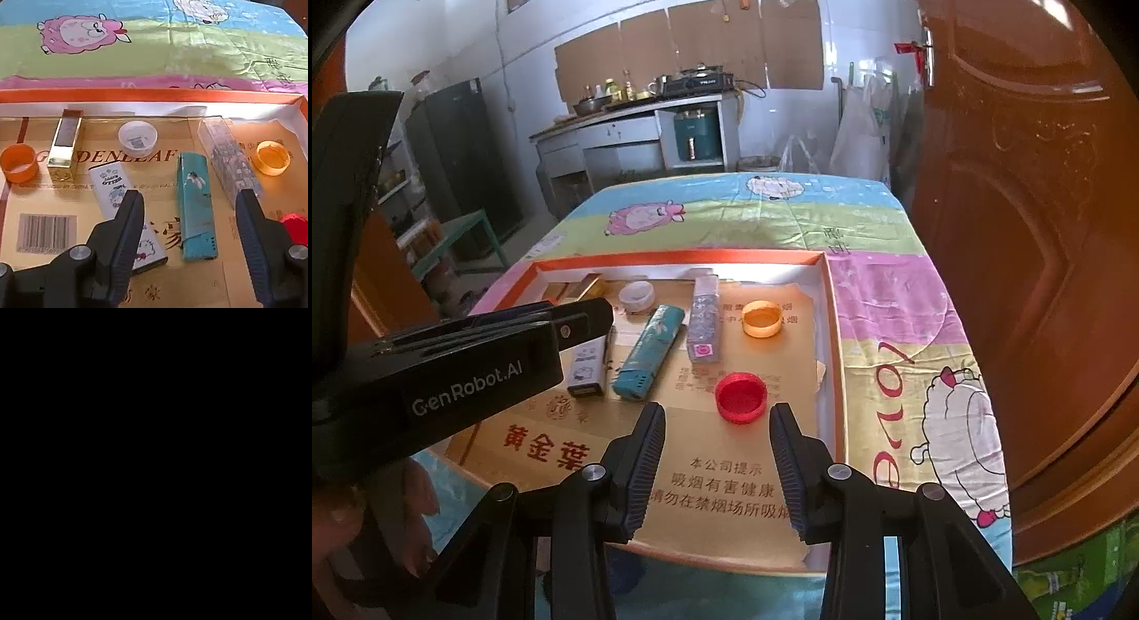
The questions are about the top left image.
I want to know how far the orange cap at pixel (19, 164) is from the camera. Report lengths in mm.
Answer:
Roughly 189 mm from the viewpoint.
Do you know how wide the yellow-orange cap at pixel (272, 157) is? Report lengths in mm.
Answer:
It measures about 31 mm.
How wide do my fingers need to spread to hold the teal lighter at pixel (195, 208)? Report lengths in mm.
Answer:
About 23 mm.
How far should the jaws open to grab the white cap at pixel (137, 136)? Report lengths in mm.
Answer:
I'd put it at 31 mm.
Determine the distance from the teal lighter at pixel (195, 208) to the yellow-orange cap at pixel (272, 157). Report lengths in mm.
Answer:
My estimate is 87 mm.
